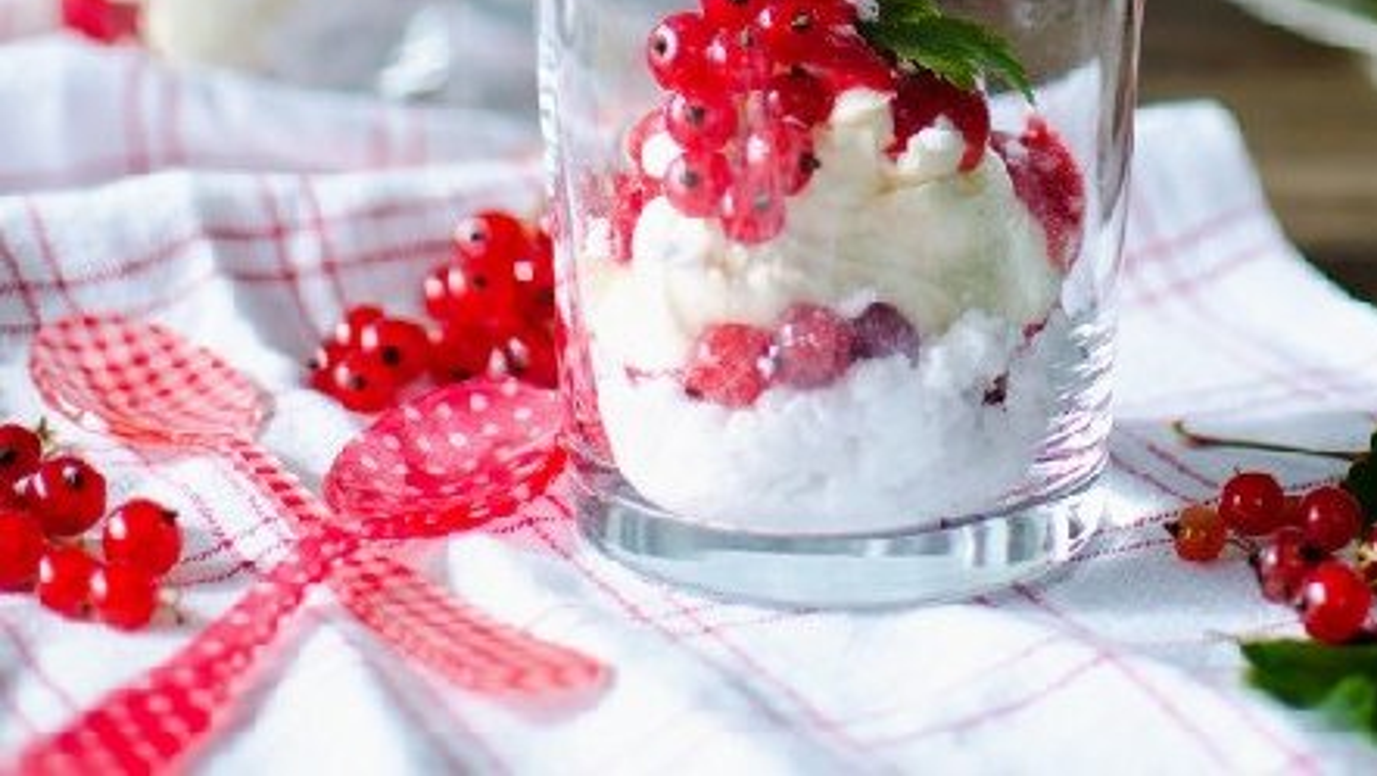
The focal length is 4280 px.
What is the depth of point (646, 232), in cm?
52.7
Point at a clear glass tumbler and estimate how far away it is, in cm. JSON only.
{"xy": [836, 85], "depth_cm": 52.4}
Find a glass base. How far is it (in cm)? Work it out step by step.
Location: (839, 556)
Edges: (584, 531), (1076, 550)
Size in pixels = sqrt((1076 - 584)^2 + (550 - 531)^2) = 492 px
Real size ≈ 6.1 cm
Distance = focal length * real size / size in pixels = 4280 * 6.1 / 492 = 53.1 cm
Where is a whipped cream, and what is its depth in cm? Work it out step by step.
Location: (833, 247)
Edges: (584, 291), (1032, 216)
Size in pixels = sqrt((1032 - 584)^2 + (291 - 216)^2) = 454 px
Real size ≈ 5.6 cm
Distance = focal length * real size / size in pixels = 4280 * 5.6 / 454 = 52.8 cm
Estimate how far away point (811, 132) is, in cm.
52.3
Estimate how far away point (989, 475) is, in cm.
53.1
